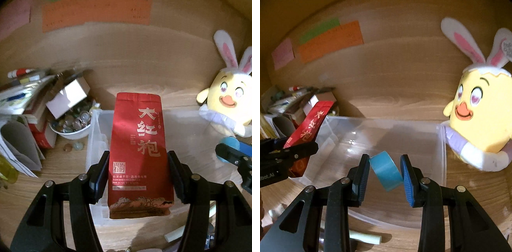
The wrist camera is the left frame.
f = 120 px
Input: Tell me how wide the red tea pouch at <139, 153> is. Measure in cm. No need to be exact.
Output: 5cm
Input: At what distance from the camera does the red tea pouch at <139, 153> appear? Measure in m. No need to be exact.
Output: 0.10m
